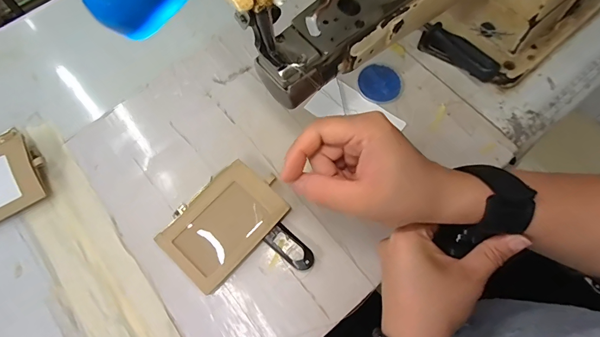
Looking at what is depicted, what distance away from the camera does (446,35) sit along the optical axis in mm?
405

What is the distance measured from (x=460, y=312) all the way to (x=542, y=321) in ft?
0.40

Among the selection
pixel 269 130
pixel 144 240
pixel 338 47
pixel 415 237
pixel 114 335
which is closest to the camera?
pixel 338 47

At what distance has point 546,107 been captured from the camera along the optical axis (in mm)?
408

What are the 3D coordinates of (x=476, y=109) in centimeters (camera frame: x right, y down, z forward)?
(19.1, -6.4, 40.0)

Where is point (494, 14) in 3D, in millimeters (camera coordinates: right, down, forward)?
(202, -160, 386)

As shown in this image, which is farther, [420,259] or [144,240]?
[144,240]

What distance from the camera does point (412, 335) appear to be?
25.9 cm

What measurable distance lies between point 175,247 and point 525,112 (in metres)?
0.39

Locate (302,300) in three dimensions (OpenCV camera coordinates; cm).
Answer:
(0.3, 12.1, 34.0)

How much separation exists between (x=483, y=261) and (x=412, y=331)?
77 millimetres

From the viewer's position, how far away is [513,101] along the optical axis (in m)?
0.40

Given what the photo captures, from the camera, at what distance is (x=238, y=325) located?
0.33m

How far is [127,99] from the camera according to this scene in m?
0.41

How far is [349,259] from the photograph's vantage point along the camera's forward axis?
353 millimetres

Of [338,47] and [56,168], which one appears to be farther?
[56,168]

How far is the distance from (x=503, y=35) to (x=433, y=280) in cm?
28.3

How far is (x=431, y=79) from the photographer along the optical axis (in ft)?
1.36

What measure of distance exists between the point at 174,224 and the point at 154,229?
0.089ft

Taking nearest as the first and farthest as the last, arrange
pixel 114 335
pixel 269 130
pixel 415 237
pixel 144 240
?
pixel 415 237
pixel 114 335
pixel 144 240
pixel 269 130

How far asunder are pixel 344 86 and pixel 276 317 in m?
0.25

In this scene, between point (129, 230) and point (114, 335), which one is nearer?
point (114, 335)

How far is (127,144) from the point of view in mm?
390
